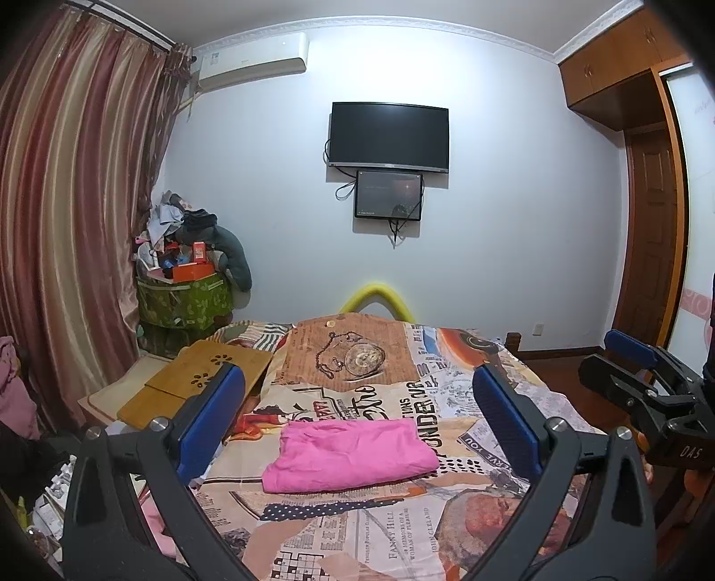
### Where in the image do you see a dark television, and how far from the camera (in m)? Answer "None" if you can't see it.
(389, 134), 1.44 m

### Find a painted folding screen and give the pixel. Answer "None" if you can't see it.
None

### Locate the bed with one point. Answer "None" if you can't see it.
(452, 398)

### Would the smaller screen go between two walls 0.2 m apart? (Y/N)
Answer "None" if you can't see it.
N

